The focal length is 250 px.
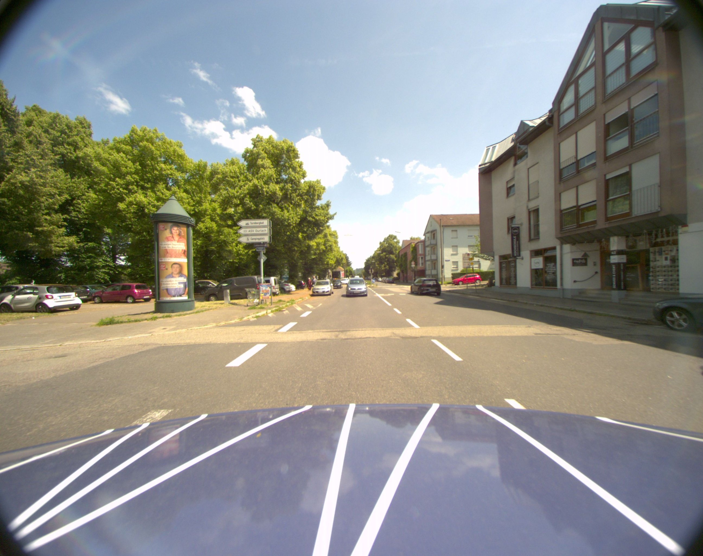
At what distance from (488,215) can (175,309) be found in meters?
23.1

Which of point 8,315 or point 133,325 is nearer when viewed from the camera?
point 133,325

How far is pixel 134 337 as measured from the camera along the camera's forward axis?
322 inches

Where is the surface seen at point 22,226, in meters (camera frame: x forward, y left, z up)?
(12.80, 17.12, 2.84)

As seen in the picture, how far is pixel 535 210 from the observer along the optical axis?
16401 mm

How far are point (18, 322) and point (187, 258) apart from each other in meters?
7.90

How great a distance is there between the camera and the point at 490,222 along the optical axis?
2114 centimetres

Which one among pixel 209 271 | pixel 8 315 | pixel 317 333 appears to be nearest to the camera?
pixel 317 333

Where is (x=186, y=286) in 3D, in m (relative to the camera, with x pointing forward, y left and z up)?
(11.30, 7.61, -0.25)

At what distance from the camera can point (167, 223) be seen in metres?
10.7

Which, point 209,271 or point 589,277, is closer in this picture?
point 589,277

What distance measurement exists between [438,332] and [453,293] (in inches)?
714

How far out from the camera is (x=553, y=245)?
15.0 meters

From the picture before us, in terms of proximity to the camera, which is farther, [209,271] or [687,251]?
[209,271]

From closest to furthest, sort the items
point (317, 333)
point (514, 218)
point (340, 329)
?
point (317, 333) → point (340, 329) → point (514, 218)

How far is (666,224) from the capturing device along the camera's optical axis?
9.30 meters

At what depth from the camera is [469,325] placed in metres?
8.77

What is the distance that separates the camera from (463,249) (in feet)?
143

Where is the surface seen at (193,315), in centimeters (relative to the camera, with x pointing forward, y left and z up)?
(1090, 705, -155)

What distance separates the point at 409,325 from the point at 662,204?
10607mm

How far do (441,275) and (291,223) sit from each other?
3202 cm

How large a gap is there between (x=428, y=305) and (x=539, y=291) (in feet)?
25.1

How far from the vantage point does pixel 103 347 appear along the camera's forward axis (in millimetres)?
7202
